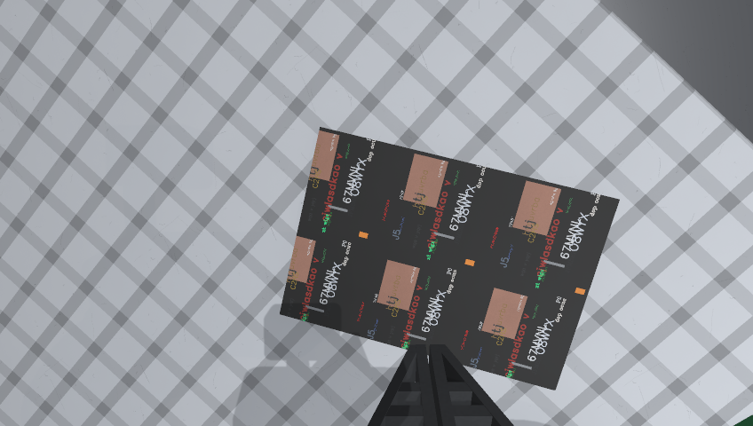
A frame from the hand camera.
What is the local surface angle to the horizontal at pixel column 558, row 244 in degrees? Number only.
0
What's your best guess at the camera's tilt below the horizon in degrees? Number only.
81
